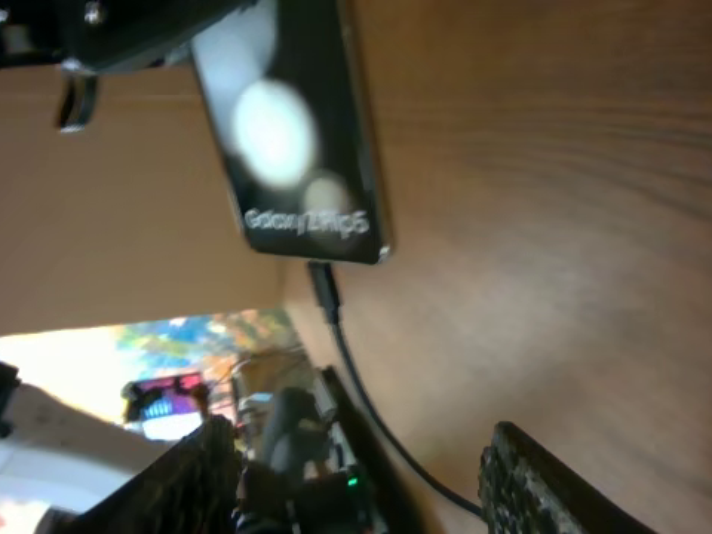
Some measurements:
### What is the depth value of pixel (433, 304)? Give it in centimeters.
34.1 centimeters.

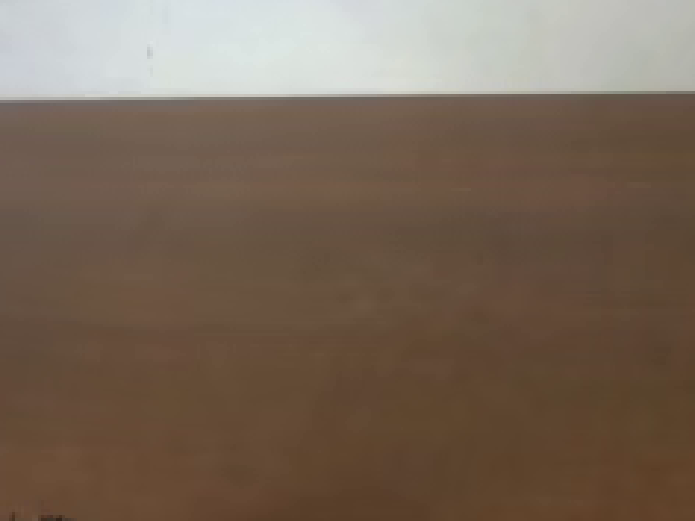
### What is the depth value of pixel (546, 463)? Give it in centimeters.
34.0 centimeters.

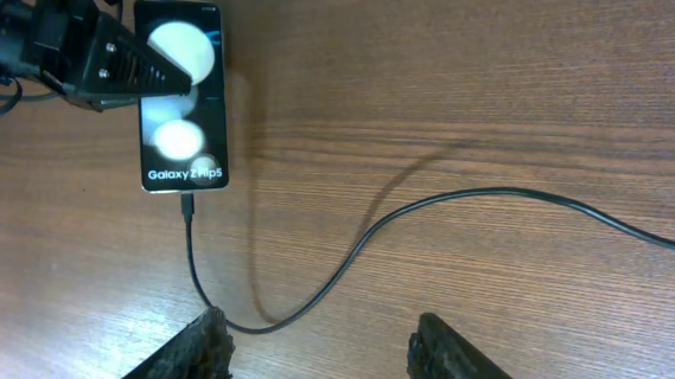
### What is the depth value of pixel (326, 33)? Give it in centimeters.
33.0 centimeters.

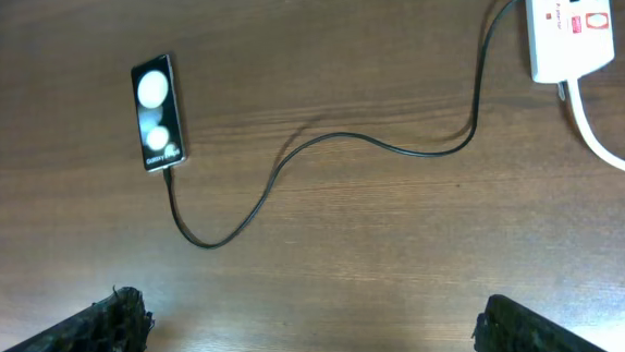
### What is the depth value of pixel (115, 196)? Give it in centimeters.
53.7 centimeters.

